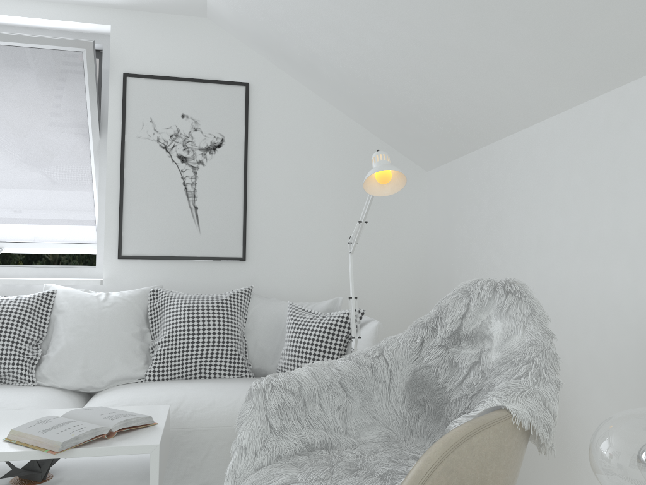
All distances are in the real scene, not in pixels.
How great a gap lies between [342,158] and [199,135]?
0.88 m

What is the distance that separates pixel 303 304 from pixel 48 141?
1.82 m

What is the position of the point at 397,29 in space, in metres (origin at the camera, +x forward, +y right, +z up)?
(2.35, 0.31, 0.89)

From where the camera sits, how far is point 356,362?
1768 millimetres

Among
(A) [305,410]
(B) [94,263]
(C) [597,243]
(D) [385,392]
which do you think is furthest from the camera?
(B) [94,263]

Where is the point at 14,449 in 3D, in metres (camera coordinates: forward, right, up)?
(1.44, -0.80, -0.53)

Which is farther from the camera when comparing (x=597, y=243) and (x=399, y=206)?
(x=399, y=206)

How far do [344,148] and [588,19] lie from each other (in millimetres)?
1893

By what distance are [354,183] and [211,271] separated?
1028mm

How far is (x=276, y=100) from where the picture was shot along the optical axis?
3413mm

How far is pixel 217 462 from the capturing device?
2200 millimetres

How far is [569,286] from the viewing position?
7.07ft

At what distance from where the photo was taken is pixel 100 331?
2.64 m

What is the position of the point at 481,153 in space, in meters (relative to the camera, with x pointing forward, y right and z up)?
(2.88, 0.82, 0.46)

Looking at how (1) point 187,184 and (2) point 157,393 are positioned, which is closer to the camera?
(2) point 157,393

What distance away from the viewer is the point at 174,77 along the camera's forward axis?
328 cm

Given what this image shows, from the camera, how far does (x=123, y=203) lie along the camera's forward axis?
3.20 metres

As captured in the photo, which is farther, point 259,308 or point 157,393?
point 259,308

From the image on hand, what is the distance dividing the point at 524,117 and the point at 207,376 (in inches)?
73.2

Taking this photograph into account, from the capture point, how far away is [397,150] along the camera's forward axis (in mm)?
3553

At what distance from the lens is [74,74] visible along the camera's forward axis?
10.4ft

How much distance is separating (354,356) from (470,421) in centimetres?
63

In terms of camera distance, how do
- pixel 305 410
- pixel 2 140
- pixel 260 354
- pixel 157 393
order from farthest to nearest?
pixel 2 140 > pixel 260 354 > pixel 157 393 > pixel 305 410
